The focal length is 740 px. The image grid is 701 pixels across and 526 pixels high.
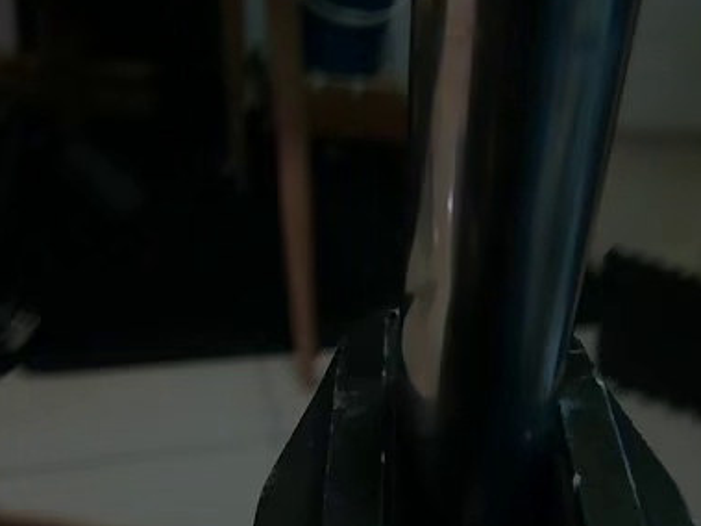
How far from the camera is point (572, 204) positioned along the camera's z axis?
0.203 ft

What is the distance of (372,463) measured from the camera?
0.071m

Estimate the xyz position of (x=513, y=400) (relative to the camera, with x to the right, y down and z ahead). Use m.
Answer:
(0.015, 0.013, 0.067)

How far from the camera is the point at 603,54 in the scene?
58 mm

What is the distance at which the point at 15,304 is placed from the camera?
110.9cm

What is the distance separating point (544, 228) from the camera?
0.201 feet

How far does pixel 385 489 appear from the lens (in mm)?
69

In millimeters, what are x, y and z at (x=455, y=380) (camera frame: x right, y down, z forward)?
(10, 11, 67)

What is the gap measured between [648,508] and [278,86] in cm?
94.3

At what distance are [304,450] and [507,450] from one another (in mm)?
20

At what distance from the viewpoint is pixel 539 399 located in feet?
0.224

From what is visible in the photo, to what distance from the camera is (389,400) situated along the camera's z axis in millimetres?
76

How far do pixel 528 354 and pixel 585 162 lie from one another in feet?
0.059

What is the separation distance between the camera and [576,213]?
0.063 meters

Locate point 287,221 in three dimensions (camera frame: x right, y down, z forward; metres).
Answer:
(-0.089, -0.060, 1.041)

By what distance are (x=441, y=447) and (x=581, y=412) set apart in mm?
19
